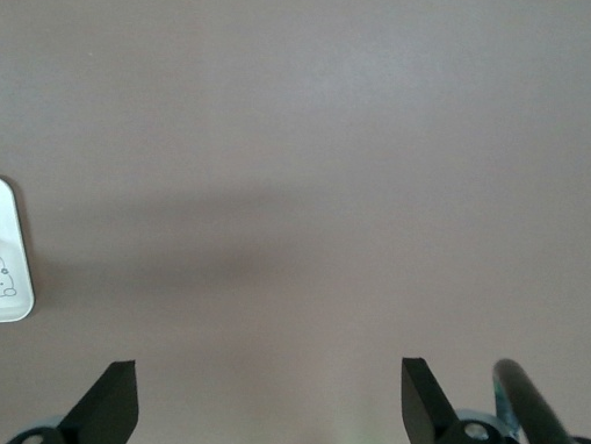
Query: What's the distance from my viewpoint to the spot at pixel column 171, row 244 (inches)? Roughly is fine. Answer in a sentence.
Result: By my estimate, the spot at pixel column 171, row 244 is 26 inches from the camera.
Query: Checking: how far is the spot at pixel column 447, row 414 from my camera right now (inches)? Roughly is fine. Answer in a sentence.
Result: The distance from the camera to the spot at pixel column 447, row 414 is 5 inches.
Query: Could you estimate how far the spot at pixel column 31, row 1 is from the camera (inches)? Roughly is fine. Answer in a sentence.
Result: From the lens, the spot at pixel column 31, row 1 is about 23 inches away.
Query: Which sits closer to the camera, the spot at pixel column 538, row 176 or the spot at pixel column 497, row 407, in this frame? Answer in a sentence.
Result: Comparing the spot at pixel column 538, row 176 and the spot at pixel column 497, row 407, the smaller distance from the camera belongs to the spot at pixel column 497, row 407.
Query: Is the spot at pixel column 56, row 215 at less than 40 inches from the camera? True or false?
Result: True
